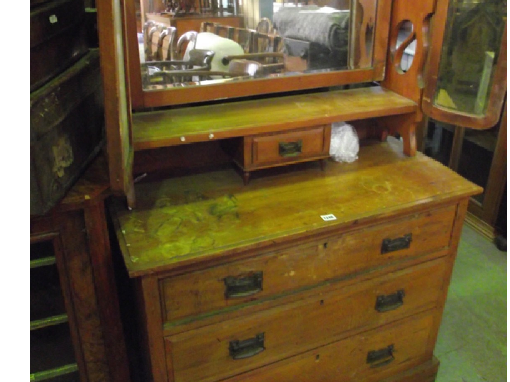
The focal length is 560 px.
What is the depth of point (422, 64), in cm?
171.4
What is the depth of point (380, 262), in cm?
166.2
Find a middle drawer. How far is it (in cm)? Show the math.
Location: (300, 324)
Edge pixels: (170, 367), (445, 276)
Size in pixels = √((445 - 170)² + (367 - 276)²) = 290 px
True size ≈ 83.5 cm
Distance = focal length × true size / size in pixels = 560 × 83.5 / 290 = 161.2 cm
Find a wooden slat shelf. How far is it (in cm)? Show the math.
Location: (262, 116)
Edge pixels: (133, 132), (413, 101)
Size in pixels = √((413 - 133)² + (132 - 101)²) = 282 px
True size ≈ 82.1 cm
Distance = focal length × true size / size in pixels = 560 × 82.1 / 282 = 163.0 cm
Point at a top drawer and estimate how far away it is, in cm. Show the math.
Location: (304, 264)
Edge pixels: (164, 302), (452, 226)
Size in pixels = √((452 - 164)² + (302 - 226)²) = 298 px
True size ≈ 81.8 cm
Distance = focal length × true size / size in pixels = 560 × 81.8 / 298 = 153.7 cm
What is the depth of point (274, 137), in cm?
159.8
